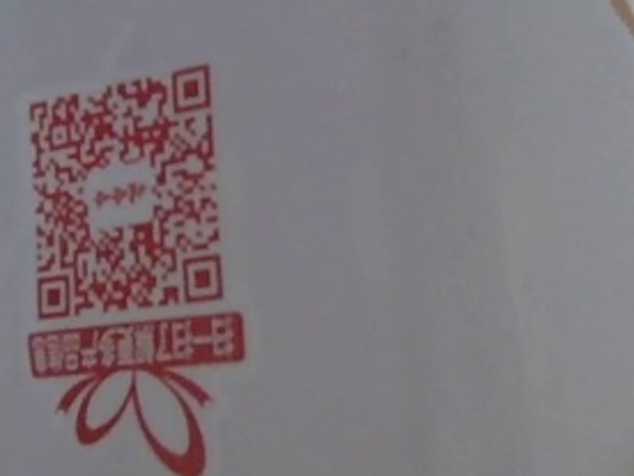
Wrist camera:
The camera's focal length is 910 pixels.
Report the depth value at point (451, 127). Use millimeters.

approximately 62 millimeters

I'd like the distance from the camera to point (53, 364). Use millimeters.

approximately 68 millimeters

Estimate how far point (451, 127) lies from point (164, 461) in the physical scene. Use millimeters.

approximately 31 millimeters

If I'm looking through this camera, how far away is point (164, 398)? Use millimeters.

approximately 64 millimeters

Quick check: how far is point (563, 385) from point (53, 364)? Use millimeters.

approximately 37 millimeters

